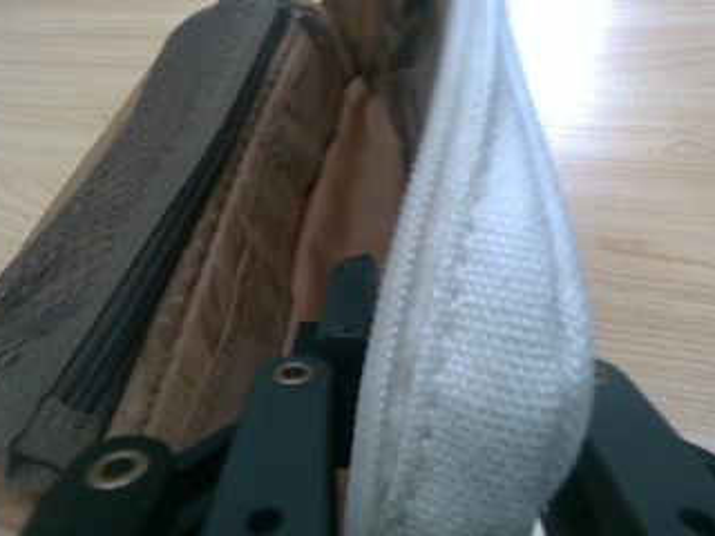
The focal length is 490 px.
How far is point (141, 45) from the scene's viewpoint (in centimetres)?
30.3

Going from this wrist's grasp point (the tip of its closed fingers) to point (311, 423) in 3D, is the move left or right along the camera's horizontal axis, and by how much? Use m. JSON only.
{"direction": "left", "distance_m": 0.018}

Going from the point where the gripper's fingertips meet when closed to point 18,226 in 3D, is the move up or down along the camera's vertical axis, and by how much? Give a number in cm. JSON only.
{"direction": "up", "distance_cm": 2.4}

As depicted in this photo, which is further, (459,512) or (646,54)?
(646,54)

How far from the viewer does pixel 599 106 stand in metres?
0.217

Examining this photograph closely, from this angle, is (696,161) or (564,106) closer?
(696,161)

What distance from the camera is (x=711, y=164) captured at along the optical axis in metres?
0.187

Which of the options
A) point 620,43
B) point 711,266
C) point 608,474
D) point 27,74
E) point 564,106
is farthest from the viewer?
point 27,74

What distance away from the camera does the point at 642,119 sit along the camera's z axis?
0.681ft

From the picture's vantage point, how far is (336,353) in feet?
0.271

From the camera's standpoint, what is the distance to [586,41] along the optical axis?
252mm

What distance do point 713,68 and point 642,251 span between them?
12.9 cm

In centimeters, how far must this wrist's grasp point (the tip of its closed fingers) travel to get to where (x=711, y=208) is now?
13.5

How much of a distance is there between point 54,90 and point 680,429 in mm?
334

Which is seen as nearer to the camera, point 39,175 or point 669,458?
point 669,458

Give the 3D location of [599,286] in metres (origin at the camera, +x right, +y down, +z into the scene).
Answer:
(0.080, 0.006, 0.158)

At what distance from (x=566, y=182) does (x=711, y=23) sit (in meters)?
0.152

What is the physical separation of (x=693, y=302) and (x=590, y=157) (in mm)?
73

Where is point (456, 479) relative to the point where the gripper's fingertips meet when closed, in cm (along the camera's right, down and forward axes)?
(0.0, 2.0, -5.3)

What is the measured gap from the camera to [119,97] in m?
0.266

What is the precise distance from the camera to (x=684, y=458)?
0.188ft

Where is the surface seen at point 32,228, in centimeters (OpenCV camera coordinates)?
(-13.6, -1.6, 20.6)

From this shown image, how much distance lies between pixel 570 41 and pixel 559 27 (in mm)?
16

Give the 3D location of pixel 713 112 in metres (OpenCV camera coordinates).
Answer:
(0.155, -0.067, 0.205)

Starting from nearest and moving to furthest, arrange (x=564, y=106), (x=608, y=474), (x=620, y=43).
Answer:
(x=608, y=474)
(x=564, y=106)
(x=620, y=43)

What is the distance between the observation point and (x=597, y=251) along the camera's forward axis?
0.548 feet

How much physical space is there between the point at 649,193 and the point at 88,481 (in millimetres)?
196
